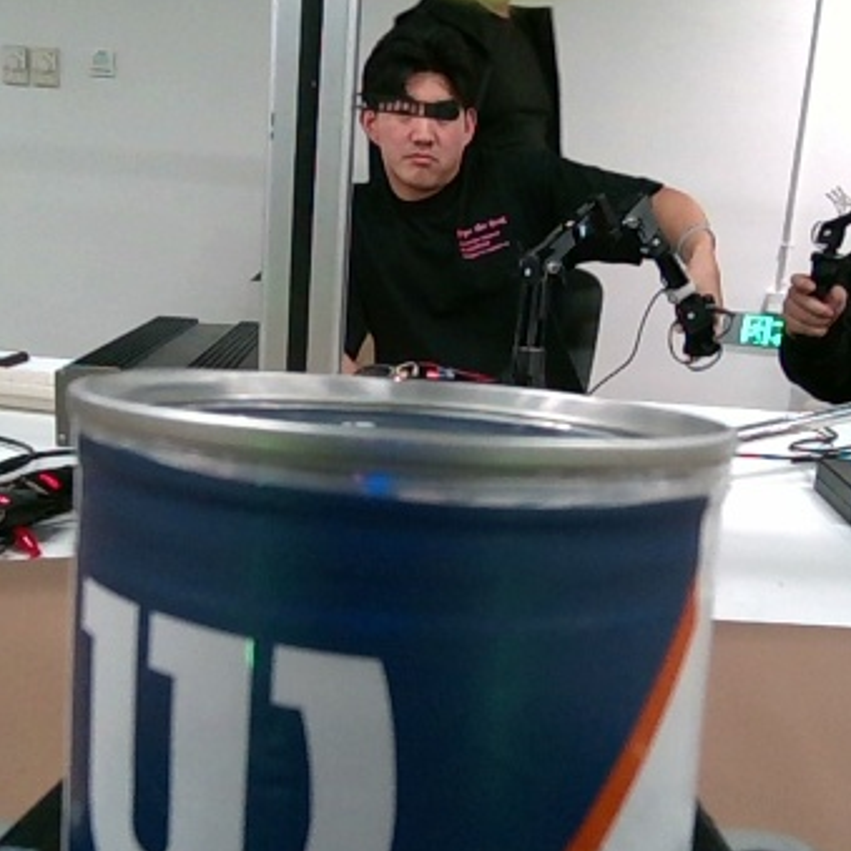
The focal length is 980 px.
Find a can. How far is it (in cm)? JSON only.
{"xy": [390, 691], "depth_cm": 8.3}
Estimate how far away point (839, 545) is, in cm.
74.5
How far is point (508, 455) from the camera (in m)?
0.08
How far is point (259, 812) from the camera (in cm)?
8.6
